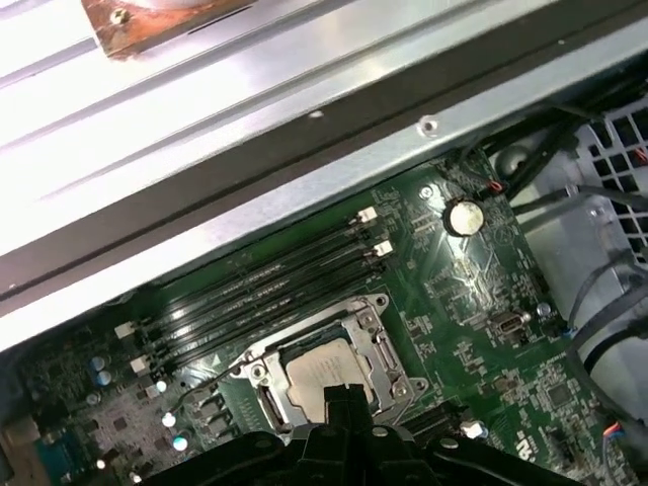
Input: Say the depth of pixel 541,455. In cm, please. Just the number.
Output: 24.2
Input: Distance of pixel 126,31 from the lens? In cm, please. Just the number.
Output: 24.7
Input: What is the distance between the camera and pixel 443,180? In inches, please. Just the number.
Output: 9.5
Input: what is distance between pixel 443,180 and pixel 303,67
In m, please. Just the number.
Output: 0.117
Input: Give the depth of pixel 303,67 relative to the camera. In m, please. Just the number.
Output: 0.261
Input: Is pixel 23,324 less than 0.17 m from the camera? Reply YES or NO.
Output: YES
